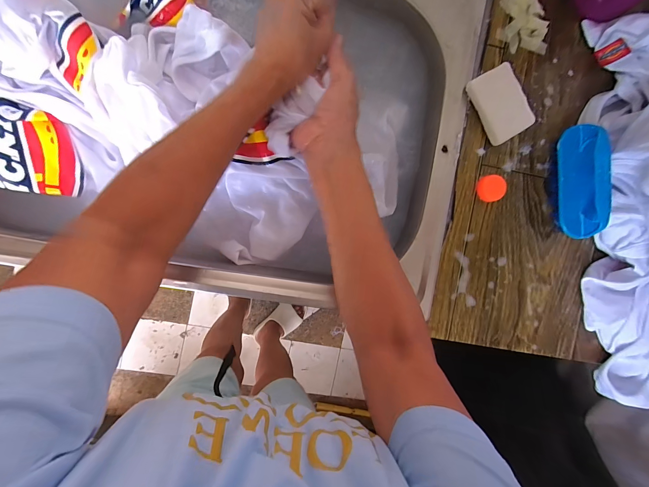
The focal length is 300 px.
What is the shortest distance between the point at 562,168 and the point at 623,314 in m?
0.19

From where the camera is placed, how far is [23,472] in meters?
0.11

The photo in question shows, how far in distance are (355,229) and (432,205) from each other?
0.12 metres

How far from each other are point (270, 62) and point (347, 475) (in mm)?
332

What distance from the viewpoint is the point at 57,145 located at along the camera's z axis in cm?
33.6

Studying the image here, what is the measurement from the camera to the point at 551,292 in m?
0.38

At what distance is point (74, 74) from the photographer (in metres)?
0.32

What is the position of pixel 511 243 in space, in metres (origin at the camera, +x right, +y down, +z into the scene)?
(0.232, 0.000, 0.369)

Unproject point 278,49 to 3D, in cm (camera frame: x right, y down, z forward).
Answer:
(-4.3, -18.1, 27.8)

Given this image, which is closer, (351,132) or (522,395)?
(351,132)

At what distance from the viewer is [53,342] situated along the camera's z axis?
0.14 meters

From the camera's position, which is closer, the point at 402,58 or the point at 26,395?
the point at 26,395

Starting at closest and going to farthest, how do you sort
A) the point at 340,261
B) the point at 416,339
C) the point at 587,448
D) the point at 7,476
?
the point at 7,476 → the point at 416,339 → the point at 340,261 → the point at 587,448

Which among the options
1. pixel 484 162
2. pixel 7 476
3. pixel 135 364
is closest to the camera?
pixel 7 476

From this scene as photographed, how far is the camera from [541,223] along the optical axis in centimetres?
37.3

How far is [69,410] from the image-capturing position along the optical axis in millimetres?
142

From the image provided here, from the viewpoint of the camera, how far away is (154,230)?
241 mm

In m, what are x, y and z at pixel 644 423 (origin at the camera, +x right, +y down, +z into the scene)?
(0.785, 0.442, 0.729)

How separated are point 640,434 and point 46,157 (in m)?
1.31

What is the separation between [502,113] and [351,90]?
0.18m

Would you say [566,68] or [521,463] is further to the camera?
[521,463]

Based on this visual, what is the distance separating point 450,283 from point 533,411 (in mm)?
588

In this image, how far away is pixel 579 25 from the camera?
0.36m
